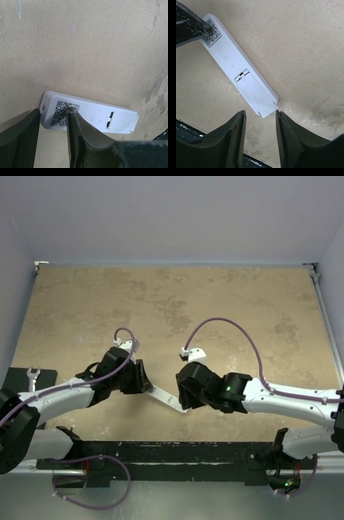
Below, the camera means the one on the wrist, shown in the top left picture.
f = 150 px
Relative to the jaws, the side-to-side position of the remote control at x=94, y=117 is 4 cm to the right.
